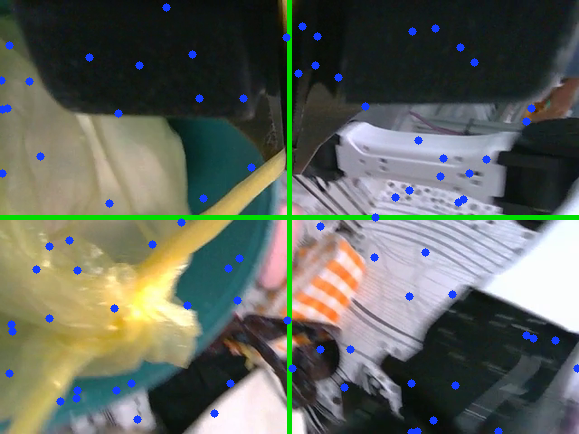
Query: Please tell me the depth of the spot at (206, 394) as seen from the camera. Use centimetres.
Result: 54.8
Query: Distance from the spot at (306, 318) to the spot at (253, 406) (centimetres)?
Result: 17.4
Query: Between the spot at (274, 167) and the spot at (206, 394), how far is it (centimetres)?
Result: 53.6
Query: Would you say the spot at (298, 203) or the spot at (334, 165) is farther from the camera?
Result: spot at (298, 203)
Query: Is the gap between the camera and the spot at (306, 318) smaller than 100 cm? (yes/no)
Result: yes
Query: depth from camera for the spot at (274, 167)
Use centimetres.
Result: 12.3
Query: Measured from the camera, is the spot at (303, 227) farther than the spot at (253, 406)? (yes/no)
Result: yes
